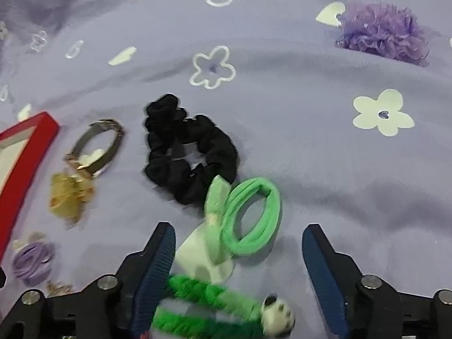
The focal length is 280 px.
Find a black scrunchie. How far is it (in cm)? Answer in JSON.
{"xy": [167, 123], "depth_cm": 17.8}
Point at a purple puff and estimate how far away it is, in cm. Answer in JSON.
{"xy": [382, 29], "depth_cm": 17.6}
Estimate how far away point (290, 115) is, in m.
0.187
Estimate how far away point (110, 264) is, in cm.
16.3
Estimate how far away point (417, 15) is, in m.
0.216
